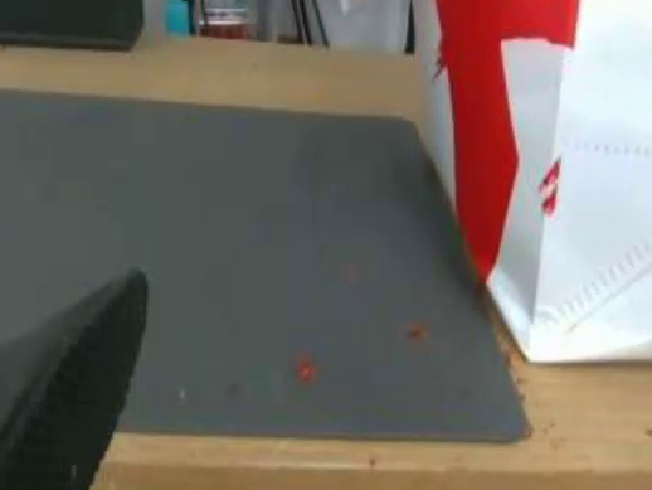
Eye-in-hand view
* **the spot at x=52, y=402 distance from lens:** 0.087 m
* **camera range to the spot at x=433, y=18:** 0.367 m
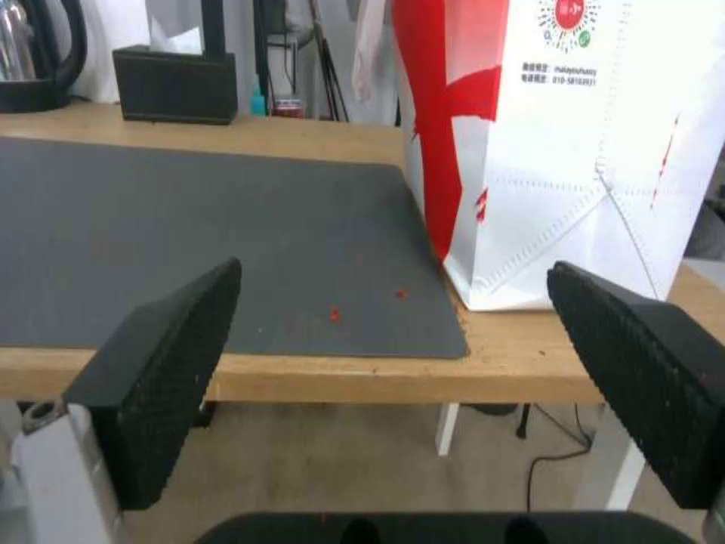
* **the spot at x=458, y=154 distance from lens:** 0.311 m
* **camera range to the spot at x=331, y=367:** 0.265 m
